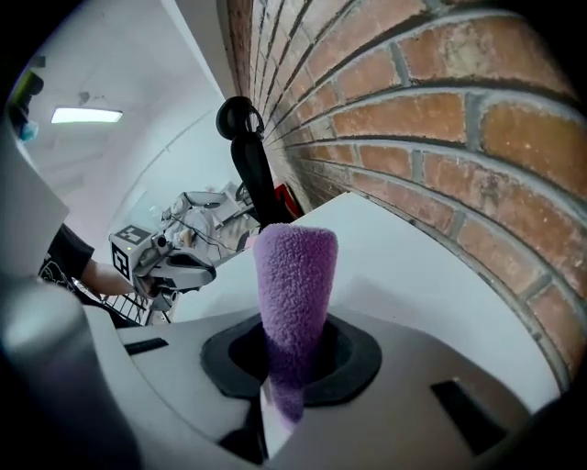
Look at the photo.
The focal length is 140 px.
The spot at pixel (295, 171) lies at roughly 79.4 centimetres from the camera.
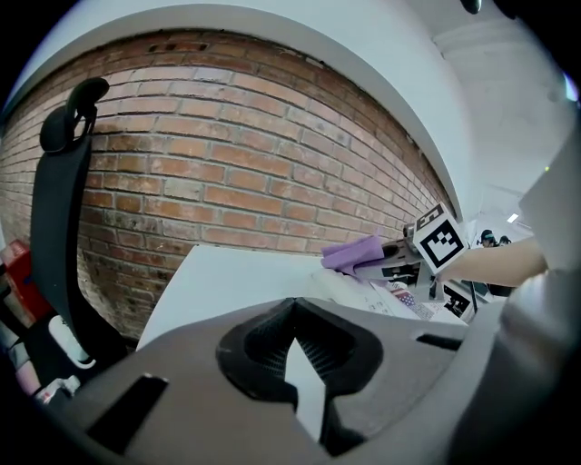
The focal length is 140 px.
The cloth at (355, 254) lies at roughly 24.5 centimetres from the camera.
